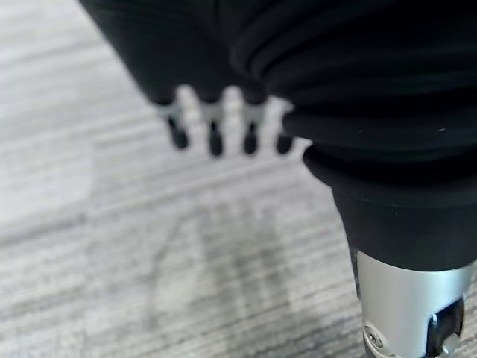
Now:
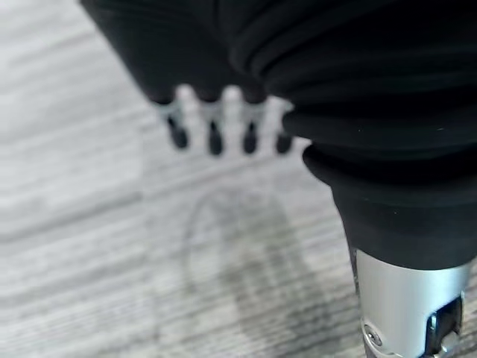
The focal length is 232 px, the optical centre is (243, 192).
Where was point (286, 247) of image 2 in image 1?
[242, 277]
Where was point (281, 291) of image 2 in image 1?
[233, 329]
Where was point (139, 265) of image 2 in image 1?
[70, 299]
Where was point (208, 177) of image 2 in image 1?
[164, 199]
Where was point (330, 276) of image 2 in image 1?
[289, 310]
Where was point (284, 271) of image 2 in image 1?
[238, 305]
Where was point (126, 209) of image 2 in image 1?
[65, 233]
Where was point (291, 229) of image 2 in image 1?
[249, 256]
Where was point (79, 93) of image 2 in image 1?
[35, 107]
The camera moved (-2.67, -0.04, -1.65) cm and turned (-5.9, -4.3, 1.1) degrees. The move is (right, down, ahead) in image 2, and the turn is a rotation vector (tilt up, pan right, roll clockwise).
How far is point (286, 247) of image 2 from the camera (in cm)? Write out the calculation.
Match in image 1: (242, 277)
Lens distortion: small
With the camera's turn undone = (242, 277) rotated by (5.9, 4.3, -1.1) degrees = (261, 251)
Parallax in x = 261 - 286 = -25 px
Pixels from centre = 261 - 243 = 18 px
Depth = (focal length × move right - pixels from centre × move ahead) / parallax = (232 × (-2.67) - 18 × (-1.65)) / (-25) = (-619.44 - (-29.7)) / (-25) = -589.74 / (-25) = 23.6 cm
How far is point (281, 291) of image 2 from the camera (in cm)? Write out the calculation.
Match in image 1: (233, 329)
Lens distortion: small
With the camera's turn undone = (233, 329) rotated by (5.9, 4.3, -1.1) degrees = (253, 299)
Parallax in x = 253 - 281 = -28 px
Pixels from centre = 253 - 243 = 10 px
Depth = (focal length × move right - pixels from centre × move ahead) / parallax = (232 × (-2.67) - 10 × (-1.65)) / (-28) = (-619.44 - (-16.5)) / (-28) = -602.94 / (-28) = 21.5 cm
